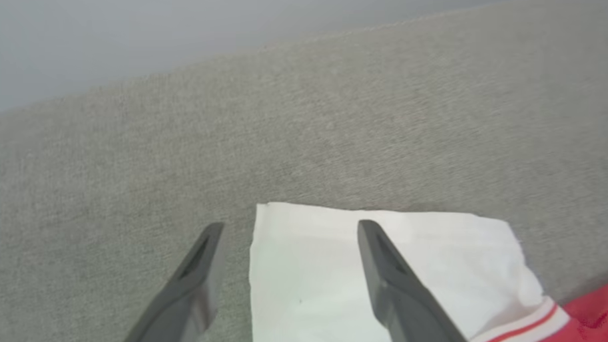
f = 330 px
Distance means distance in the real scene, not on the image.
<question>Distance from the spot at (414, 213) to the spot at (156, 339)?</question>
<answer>about 159 millimetres</answer>
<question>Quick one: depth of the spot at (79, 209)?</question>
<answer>about 184 millimetres</answer>
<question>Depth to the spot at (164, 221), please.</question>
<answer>about 183 millimetres</answer>
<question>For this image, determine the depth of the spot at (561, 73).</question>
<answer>about 253 millimetres</answer>
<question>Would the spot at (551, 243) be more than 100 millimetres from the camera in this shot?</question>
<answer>yes</answer>
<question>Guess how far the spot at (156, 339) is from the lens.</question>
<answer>about 64 millimetres</answer>
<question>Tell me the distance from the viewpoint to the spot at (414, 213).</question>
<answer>about 191 millimetres</answer>
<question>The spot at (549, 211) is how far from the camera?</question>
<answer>about 205 millimetres</answer>
